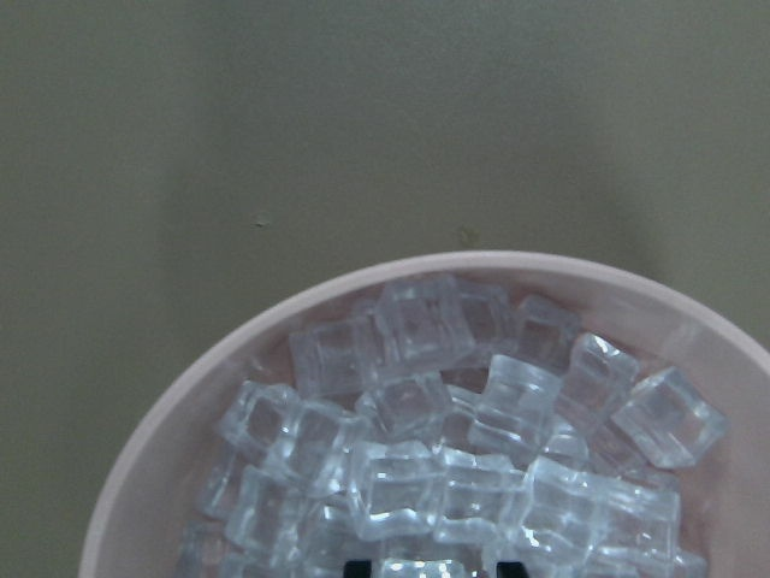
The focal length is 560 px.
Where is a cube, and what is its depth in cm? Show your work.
Position in the image: (671, 424)
Opposite edges: (636, 386), (703, 454)
Size in the image = √((703 − 636)² + (454 − 386)²) = 95 px
Actual size ≈ 3.0 cm
Distance from the camera = focal length × actual size / size in the image = 560 × 3.0 / 95 = 17.7 cm
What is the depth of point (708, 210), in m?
0.23
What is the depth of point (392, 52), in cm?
21.4
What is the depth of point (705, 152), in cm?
22.2
